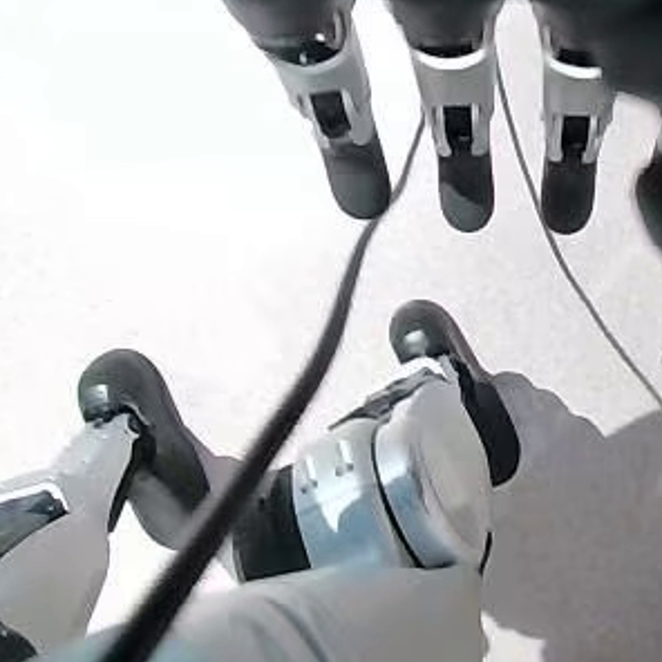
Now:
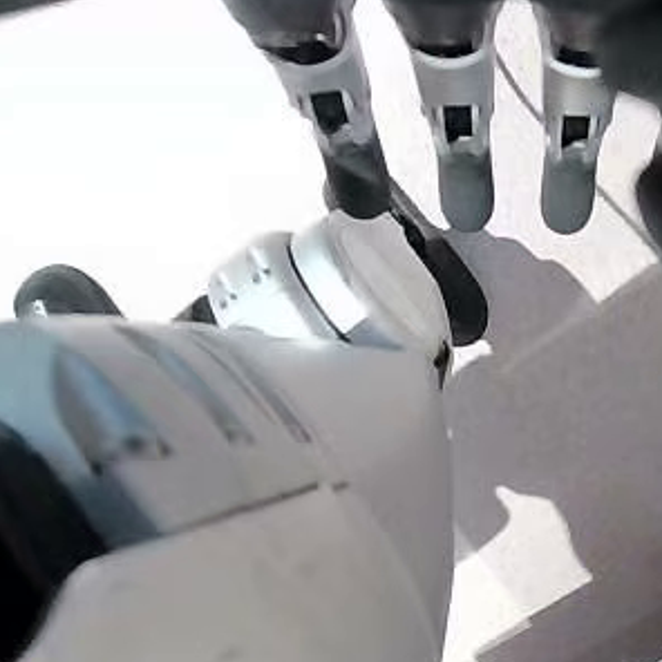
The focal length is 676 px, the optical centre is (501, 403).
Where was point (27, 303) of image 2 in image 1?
[91, 386]
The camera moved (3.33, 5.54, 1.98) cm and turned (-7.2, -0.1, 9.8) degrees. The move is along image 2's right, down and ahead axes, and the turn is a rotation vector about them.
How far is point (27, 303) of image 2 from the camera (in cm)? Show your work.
In image 1: (91, 386)
Lens distortion: too large to triangulate
Depth by eye ≈ 55.8 cm
